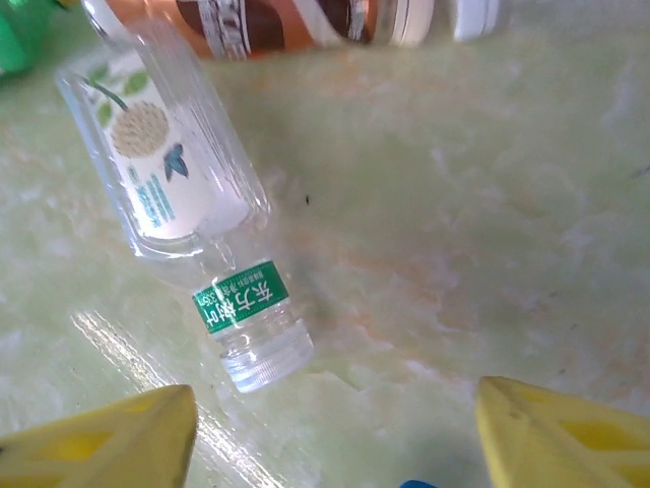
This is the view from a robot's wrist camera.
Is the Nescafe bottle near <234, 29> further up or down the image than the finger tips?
up
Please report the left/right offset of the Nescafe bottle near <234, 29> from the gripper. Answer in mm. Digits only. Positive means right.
-45
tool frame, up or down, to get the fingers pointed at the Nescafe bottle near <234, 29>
up
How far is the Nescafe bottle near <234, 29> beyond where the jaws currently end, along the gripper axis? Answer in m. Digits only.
0.138
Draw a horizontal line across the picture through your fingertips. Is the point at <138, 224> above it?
yes
